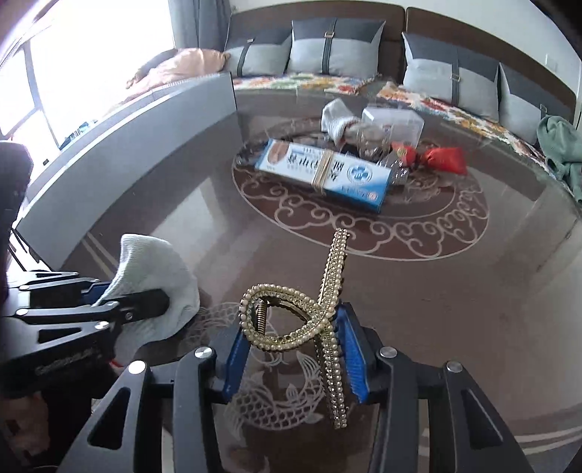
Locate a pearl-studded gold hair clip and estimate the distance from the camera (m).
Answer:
[309, 311], 0.113 m

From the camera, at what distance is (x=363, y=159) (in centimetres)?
23.6

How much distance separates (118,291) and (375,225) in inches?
8.46

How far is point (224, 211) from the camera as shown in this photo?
233mm

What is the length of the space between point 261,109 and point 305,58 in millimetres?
993

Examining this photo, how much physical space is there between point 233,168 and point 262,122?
0.169m

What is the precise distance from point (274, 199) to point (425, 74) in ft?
3.943

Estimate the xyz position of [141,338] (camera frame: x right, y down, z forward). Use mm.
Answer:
(-105, 69, 124)

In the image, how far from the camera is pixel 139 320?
0.122 m

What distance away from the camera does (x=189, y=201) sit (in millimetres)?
251

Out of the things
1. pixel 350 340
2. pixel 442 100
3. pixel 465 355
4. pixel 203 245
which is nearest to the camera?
pixel 350 340

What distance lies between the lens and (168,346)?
5.54 inches

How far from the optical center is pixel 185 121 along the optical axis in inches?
13.83

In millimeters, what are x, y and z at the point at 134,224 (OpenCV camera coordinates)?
(-194, -18, 236)

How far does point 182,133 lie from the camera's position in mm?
357

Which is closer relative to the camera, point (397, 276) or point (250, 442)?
point (250, 442)

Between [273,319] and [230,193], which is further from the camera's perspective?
[230,193]

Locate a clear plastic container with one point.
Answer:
[393, 122]

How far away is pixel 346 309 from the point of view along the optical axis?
10.5cm

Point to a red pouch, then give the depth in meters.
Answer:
[439, 159], 0.240 meters
